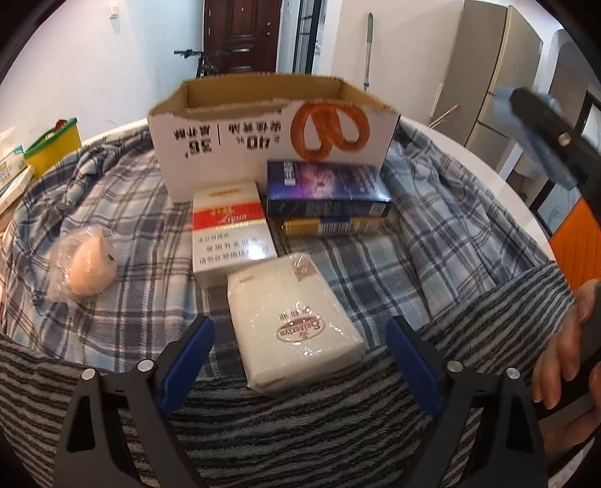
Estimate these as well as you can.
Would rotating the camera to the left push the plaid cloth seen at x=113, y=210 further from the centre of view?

no

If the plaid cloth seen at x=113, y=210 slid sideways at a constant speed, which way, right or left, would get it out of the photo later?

right

